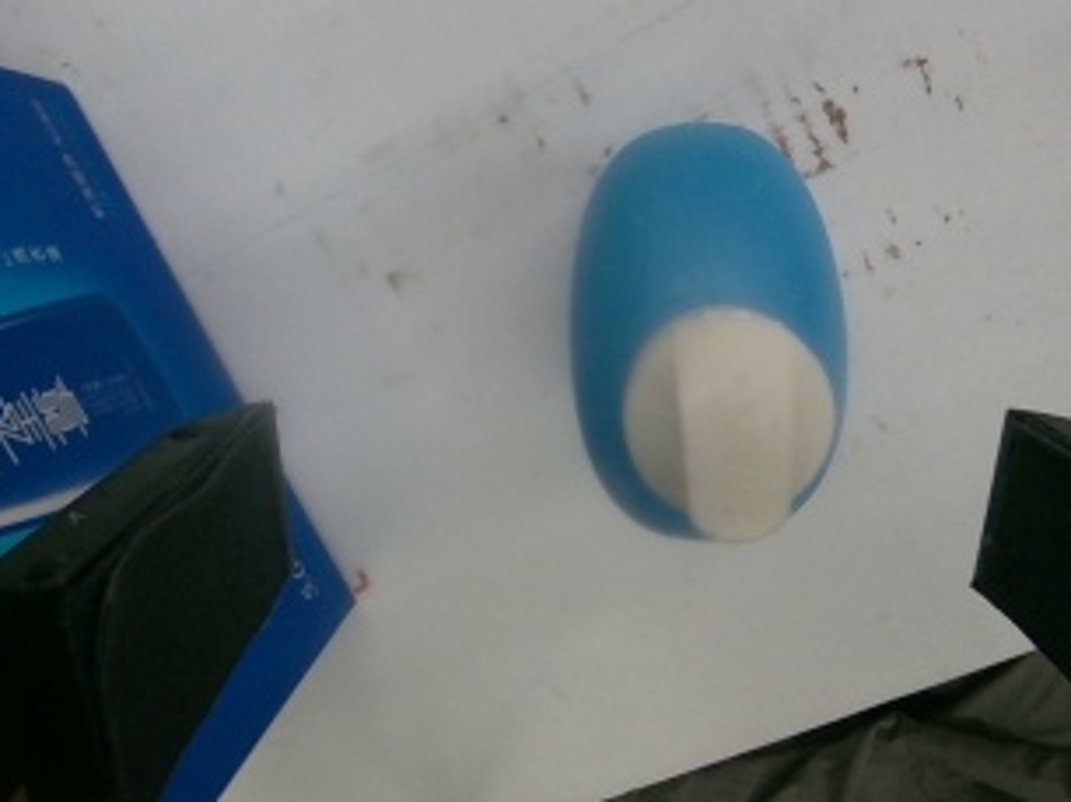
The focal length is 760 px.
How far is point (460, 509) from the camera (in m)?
0.328
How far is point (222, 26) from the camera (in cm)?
29.2
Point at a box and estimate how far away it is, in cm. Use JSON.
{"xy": [15, 355], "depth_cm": 21.9}
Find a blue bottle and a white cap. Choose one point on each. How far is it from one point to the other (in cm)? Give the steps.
Blue bottle: at (708, 327), depth ≈ 11.7 cm
White cap: at (729, 401), depth ≈ 11.1 cm
Difference in the image plane ≈ 1.1 cm
Depth difference = 11.7 - 11.1 = 0.6 cm
Distance = √(difference in the image plane² + depth difference²) = √(1.1² + 0.6²) = 1.3 cm
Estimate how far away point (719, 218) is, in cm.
13.5
